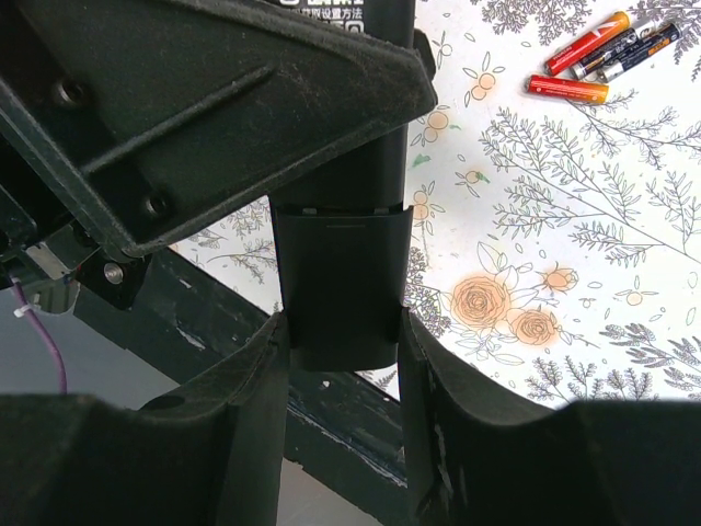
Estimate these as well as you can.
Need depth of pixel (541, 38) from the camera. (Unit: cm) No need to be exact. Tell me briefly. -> The estimated depth of pixel (541, 38) from the camera is 25 centimetres.
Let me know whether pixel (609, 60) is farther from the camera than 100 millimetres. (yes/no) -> yes
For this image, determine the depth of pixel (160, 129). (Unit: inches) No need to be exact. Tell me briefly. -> From where the picture was taken, pixel (160, 129) is about 4 inches away.
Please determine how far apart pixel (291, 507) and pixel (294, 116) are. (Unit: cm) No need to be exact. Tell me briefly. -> Straight-line distance, pixel (291, 507) to pixel (294, 116): 42 centimetres.
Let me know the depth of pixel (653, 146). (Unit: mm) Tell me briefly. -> The range from the camera to pixel (653, 146) is 250 millimetres.
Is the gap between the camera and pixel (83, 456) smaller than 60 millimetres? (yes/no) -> yes
